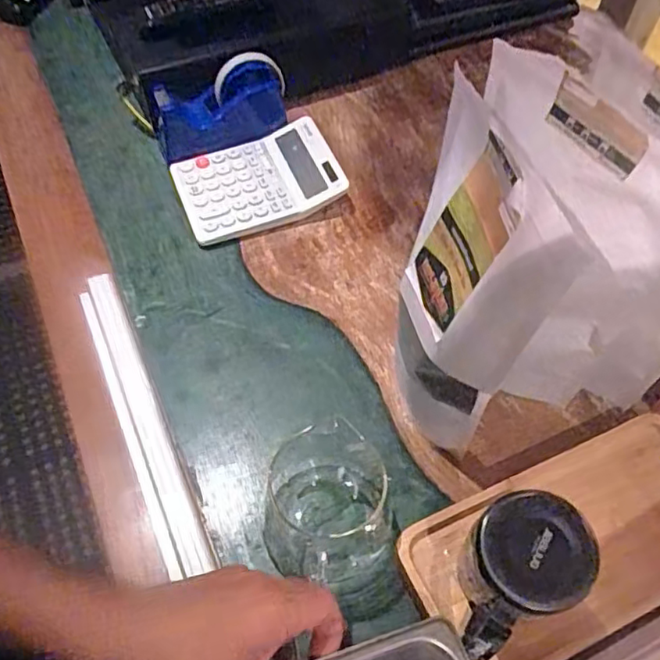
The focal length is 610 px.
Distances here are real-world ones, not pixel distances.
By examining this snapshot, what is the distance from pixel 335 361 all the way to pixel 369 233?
7.19 inches

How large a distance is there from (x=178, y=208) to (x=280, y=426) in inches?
12.38

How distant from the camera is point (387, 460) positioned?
0.548 metres

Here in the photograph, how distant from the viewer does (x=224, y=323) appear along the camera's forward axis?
2.120ft

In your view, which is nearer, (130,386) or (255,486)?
(255,486)

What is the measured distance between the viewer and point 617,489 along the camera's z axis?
513 mm

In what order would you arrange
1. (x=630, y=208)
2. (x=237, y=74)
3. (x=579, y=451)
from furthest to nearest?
(x=237, y=74) → (x=579, y=451) → (x=630, y=208)

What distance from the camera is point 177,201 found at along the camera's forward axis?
74.2 centimetres

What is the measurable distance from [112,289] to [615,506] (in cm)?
54.0

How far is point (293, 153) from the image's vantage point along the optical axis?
77.0 centimetres

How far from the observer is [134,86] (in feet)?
2.602

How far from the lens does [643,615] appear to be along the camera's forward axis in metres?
0.447

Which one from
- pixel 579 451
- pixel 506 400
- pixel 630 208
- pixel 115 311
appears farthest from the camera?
pixel 115 311

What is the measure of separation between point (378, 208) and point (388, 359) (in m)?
0.215

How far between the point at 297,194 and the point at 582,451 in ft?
1.395

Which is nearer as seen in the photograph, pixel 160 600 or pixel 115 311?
pixel 160 600

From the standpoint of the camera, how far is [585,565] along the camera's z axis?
0.372 metres

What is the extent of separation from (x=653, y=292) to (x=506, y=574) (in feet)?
0.766

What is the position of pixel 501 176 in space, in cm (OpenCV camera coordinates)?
(10.8, -9.6, 39.4)

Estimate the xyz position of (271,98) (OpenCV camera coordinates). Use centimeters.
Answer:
(-7.4, -28.7, 78.8)

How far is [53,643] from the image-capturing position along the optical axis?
0.313 meters

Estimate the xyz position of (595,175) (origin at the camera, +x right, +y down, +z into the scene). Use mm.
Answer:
(181, -104, 426)

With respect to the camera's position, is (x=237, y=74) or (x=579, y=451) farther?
(x=237, y=74)
